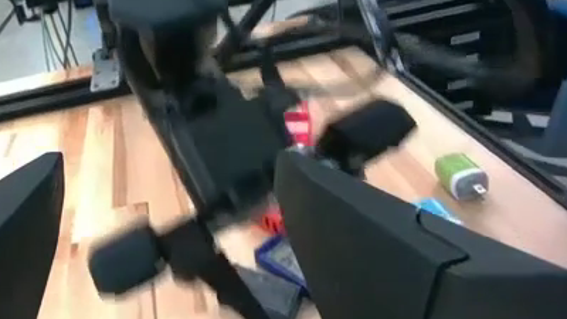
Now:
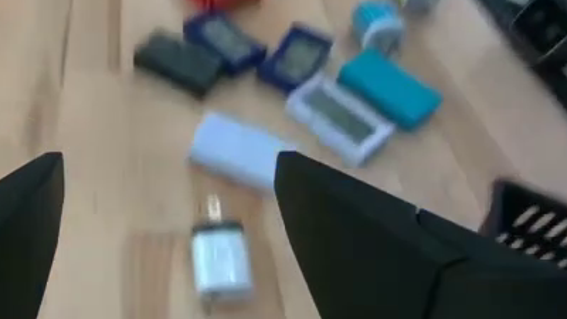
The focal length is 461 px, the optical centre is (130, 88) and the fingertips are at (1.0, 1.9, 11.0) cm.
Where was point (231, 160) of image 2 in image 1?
out of view
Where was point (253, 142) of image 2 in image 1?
out of view
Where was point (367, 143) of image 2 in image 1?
out of view
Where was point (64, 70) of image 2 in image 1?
[156, 318]
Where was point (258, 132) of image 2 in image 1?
out of view
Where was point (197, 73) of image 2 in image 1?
[280, 303]
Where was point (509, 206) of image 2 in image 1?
out of view
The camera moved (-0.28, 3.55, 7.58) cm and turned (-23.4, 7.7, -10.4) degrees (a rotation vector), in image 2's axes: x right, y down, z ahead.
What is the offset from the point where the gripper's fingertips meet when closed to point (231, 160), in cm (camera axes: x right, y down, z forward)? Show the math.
Match in image 1: out of view, so can't triangulate
Depth ~ 28.5 cm
Right of the camera = (x - centre x) * depth / focal length = (231 - 130) * 28.5 / 461 = 6.2 cm
Down from the camera = (y - centre y) * depth / focal length = (160 - 88) * 28.5 / 461 = 4.5 cm
From the fingertips = (right, down, depth) - fingertips = (6.2, 4.5, 28.5) - (1.0, 1.9, 11.0) = (5.2, 2.6, 17.5) cm
Would closing now pinch that exact spot? no
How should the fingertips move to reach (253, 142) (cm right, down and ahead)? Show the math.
Match in image 1: out of view, so can't triangulate
Depth ~ 29.4 cm
Right of the camera = (x - centre x) * depth / focal length = (253 - 130) * 29.4 / 461 = 7.8 cm
Down from the camera = (y - centre y) * depth / focal length = (142 - 88) * 29.4 / 461 = 3.4 cm
From the fingertips = (right, down, depth) - fingertips = (7.8, 3.4, 29.4) - (1.0, 1.9, 11.0) = (6.8, 1.5, 18.4) cm
Would closing now pinch that exact spot? no
